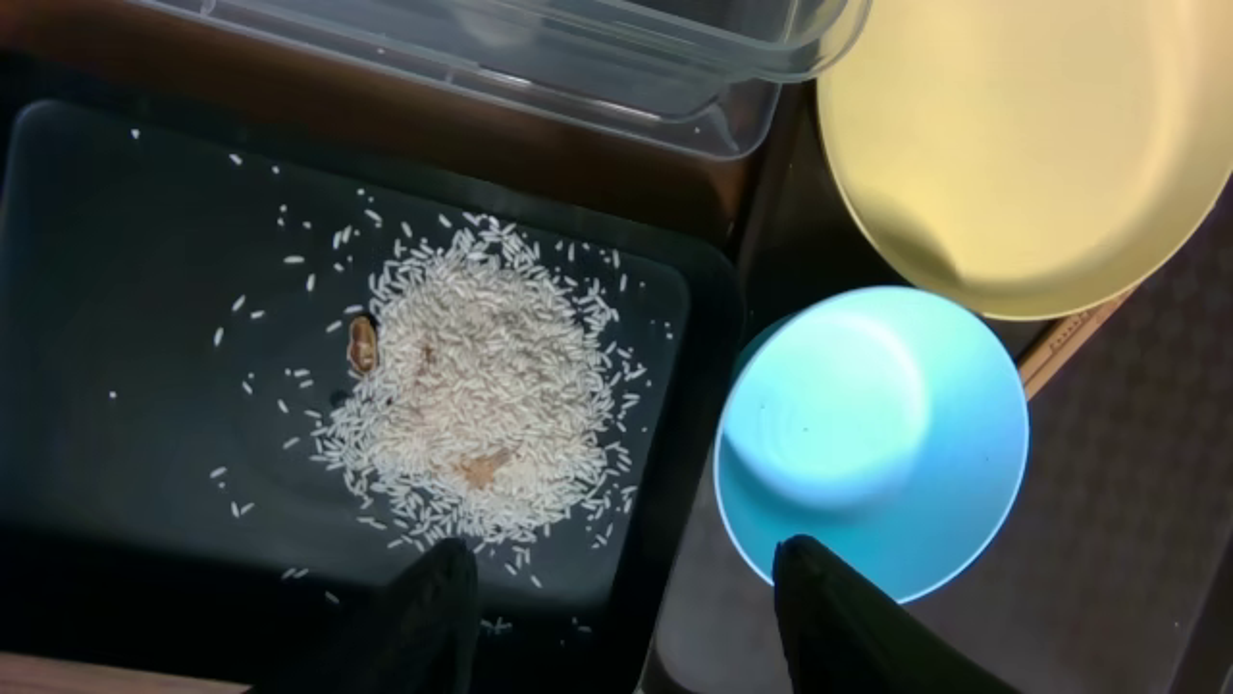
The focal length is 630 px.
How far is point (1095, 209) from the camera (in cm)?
26.6
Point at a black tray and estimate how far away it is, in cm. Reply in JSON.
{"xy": [143, 238], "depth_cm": 22.4}
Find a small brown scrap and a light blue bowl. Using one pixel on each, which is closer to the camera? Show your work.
Small brown scrap: pixel (361, 349), depth ≈ 23.8 cm
Light blue bowl: pixel (871, 442), depth ≈ 27.0 cm
Depths: 23.8 < 27.0
Answer: small brown scrap
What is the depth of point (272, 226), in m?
0.229
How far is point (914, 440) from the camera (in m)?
0.270
